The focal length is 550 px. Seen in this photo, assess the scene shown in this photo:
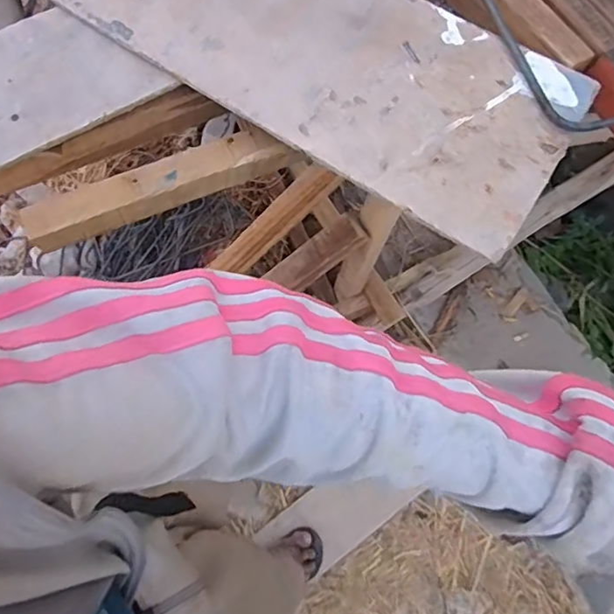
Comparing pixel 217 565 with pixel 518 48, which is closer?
pixel 518 48

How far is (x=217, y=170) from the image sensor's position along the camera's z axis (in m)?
0.494

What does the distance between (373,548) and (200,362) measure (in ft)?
4.211

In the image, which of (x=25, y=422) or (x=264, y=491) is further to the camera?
(x=264, y=491)

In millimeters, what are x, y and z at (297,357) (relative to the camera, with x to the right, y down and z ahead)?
(-7, 24, 308)

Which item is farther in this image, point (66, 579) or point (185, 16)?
point (185, 16)

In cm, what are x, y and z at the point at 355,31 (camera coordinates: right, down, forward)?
(4.7, -26.1, 49.2)

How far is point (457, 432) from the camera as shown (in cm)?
32.9

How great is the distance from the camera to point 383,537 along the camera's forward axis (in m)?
1.434

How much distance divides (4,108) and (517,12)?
0.497 meters

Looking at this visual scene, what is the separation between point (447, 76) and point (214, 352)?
36.3 cm

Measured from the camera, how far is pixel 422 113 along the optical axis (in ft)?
1.568

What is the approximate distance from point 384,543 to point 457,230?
114.6 cm

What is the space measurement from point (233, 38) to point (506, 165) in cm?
27.0

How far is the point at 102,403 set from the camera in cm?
24.4

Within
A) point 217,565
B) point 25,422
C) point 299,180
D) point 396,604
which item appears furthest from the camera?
point 396,604

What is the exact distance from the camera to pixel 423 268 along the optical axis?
140.9cm

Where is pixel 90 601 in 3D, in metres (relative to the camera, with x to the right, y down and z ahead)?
(-0.105, 0.137, 0.279)

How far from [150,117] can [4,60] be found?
154mm

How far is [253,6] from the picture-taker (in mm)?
494

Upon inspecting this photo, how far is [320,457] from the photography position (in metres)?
0.333

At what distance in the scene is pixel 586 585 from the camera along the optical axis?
1422mm

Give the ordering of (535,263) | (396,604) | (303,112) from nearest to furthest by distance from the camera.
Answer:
(303,112) < (396,604) < (535,263)
